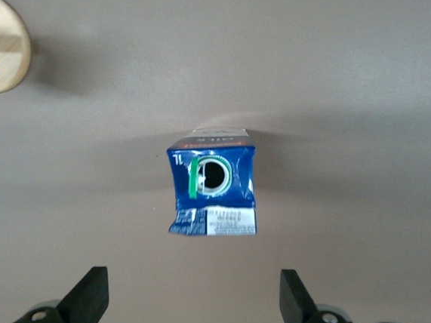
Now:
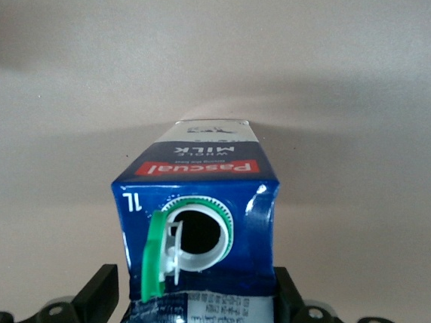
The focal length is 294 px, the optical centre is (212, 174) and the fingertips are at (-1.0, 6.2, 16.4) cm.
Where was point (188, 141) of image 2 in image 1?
[204, 136]
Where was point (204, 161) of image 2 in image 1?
[215, 143]
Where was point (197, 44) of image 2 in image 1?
[208, 75]
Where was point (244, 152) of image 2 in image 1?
[238, 139]
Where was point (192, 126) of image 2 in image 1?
[205, 130]
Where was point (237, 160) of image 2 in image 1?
[234, 141]
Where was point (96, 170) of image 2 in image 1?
[134, 166]
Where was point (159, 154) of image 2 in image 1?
[188, 141]
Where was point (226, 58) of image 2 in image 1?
[228, 85]
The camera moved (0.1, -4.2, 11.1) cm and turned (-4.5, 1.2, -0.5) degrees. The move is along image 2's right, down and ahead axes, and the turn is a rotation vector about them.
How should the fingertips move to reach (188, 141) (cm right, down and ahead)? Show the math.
In image 1: (204, 136)
Lens distortion: small
Corrected for the turn = (204, 136) rotated by (4.5, -1.2, 0.5) degrees = (198, 112)
Disparity in y = 112 - 141 = -29 px
Pixels from centre = 112 - 174 = -62 px
Depth = (focal length * move down - pixels from centre * move ahead) / disparity = (294 * (-4.2) - (-62) * 11.1) / (-29) = (-1234.8 - (-688.2)) / (-29) = -546.6 / (-29) = 18.8 cm
Right of the camera = (x - centre x) * depth / focal length = (188 - 212) * 18.8 / 294 = -1.5 cm
Down from the camera = (y - centre y) * depth / focal length = (141 - 174) * 18.8 / 294 = -2.1 cm
Offset = (right, down, depth) - fingertips = (-1.5, -2.1, 18.8) - (-1.0, 6.2, 16.4) = (-0.5, -8.3, 2.4) cm
Would the fingertips close on that exact spot? no
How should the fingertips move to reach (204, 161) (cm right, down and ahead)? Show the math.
In image 1: (215, 143)
Lens distortion: small
Corrected for the turn = (215, 143) rotated by (4.5, -1.2, 0.5) degrees = (209, 119)
Disparity in y = 119 - 161 = -42 px
Pixels from centre = 119 - 174 = -55 px
Depth = (focal length * move down - pixels from centre * move ahead) / disparity = (294 * (-4.2) - (-55) * 11.1) / (-42) = (-1234.8 - (-610.5)) / (-42) = -624.3 / (-42) = 14.9 cm
Right of the camera = (x - centre x) * depth / focal length = (204 - 212) * 14.9 / 294 = -0.4 cm
Down from the camera = (y - centre y) * depth / focal length = (161 - 174) * 14.9 / 294 = -0.7 cm
Offset = (right, down, depth) - fingertips = (-0.4, -0.7, 14.9) - (-1.0, 6.2, 16.4) = (0.6, -6.9, -1.5) cm
Would the fingertips close on that exact spot? no
